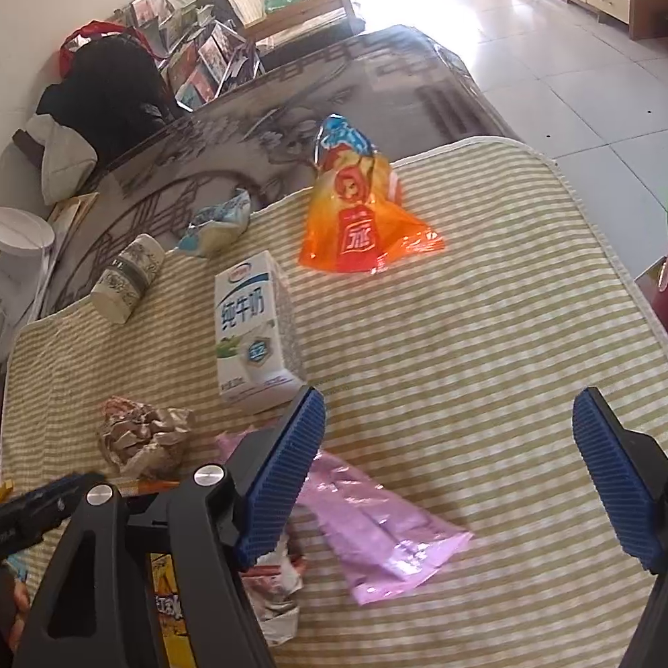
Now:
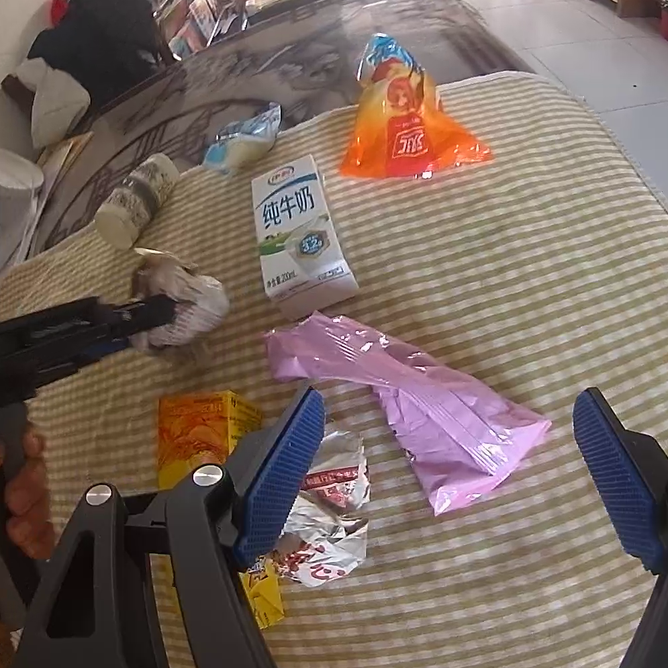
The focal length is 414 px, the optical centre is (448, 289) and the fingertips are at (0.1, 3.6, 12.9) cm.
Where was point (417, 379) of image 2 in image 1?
[329, 499]
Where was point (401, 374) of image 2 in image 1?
[318, 492]
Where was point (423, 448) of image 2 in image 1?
[347, 549]
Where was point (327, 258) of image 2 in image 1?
[269, 367]
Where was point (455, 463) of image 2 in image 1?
[374, 566]
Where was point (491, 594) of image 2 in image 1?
out of view
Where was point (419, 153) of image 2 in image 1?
[366, 248]
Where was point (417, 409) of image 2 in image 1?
[335, 520]
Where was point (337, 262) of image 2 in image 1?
[278, 372]
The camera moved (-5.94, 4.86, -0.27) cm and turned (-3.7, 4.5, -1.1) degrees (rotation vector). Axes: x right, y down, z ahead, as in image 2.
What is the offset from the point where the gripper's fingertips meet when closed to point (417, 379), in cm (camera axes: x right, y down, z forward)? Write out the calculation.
Match in image 1: (329, 499)
Lens distortion: too large to triangulate
Estimated depth ≈ 18.0 cm
Right of the camera = (x - centre x) * depth / focal length = (417 - 448) * 18.0 / 414 = -1.3 cm
Down from the camera = (y - centre y) * depth / focal length = (379 - 289) * 18.0 / 414 = 3.9 cm
Offset = (right, down, depth) - fingertips = (-1.3, 3.9, 18.0) - (0.1, 3.6, 12.9) = (-1.4, 0.3, 5.1) cm
Would the fingertips close on that exact spot? no
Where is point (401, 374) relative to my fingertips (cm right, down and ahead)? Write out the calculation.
Match in image 1: (318, 492)
Lens distortion: too large to triangulate
Estimated depth ≈ 18.0 cm
Right of the camera = (x - centre x) * depth / focal length = (401 - 448) * 18.0 / 414 = -2.0 cm
Down from the camera = (y - centre y) * depth / focal length = (374 - 289) * 18.0 / 414 = 3.7 cm
Offset = (right, down, depth) - fingertips = (-2.0, 3.7, 18.0) - (0.1, 3.6, 12.9) = (-2.1, 0.1, 5.1) cm
Would the fingertips close on that exact spot? no
